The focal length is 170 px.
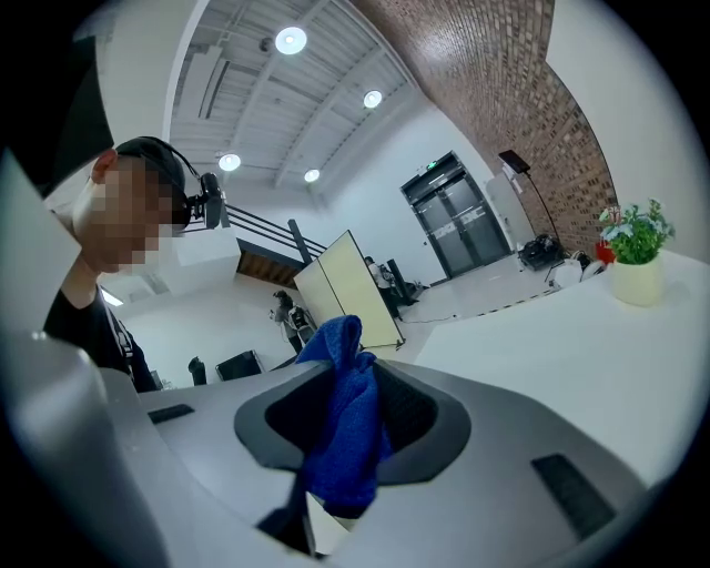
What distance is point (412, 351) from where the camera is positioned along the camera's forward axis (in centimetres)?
203.5

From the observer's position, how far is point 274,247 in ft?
13.563

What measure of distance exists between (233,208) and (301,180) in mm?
3733

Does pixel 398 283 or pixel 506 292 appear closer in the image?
pixel 506 292

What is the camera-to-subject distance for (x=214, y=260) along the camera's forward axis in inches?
95.41

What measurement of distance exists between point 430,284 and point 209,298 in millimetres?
6001

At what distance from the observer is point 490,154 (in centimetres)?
247.1

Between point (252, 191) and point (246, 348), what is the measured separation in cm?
475.4

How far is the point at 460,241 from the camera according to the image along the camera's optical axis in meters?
4.219

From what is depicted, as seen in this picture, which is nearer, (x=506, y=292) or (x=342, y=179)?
(x=506, y=292)

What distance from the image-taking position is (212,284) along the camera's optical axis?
3123 millimetres

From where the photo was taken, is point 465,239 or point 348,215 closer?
point 465,239

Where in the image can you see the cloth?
[345,423]

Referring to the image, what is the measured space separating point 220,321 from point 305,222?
414.4 cm

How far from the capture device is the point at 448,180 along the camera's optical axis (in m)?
3.905

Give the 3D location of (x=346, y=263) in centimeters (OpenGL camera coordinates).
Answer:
(-13.0, 24.7, -250.4)

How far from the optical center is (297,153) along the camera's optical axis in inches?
180.49

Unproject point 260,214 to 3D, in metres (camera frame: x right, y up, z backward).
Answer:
(-2.939, 2.018, -4.589)
